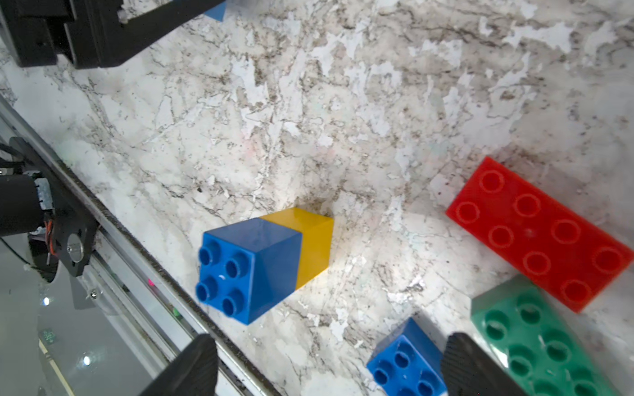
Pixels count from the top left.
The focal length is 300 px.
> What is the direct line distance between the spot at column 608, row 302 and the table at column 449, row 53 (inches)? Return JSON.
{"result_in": 5.1}
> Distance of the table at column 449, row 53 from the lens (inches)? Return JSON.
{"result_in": 6.0}
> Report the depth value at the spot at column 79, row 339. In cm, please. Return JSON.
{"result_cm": 36.5}
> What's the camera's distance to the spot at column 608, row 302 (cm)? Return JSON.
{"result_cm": 13.5}
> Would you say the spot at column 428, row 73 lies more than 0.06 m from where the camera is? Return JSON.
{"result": true}
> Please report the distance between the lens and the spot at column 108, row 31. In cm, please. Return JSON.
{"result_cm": 12.4}
